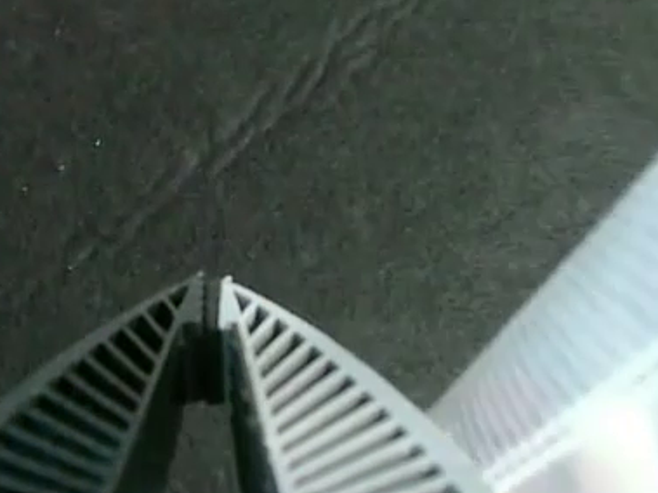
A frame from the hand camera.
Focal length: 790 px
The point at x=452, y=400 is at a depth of twenty-three centimetres.
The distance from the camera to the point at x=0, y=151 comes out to twenty-three centimetres.
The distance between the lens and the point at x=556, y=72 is twenty-nine centimetres.
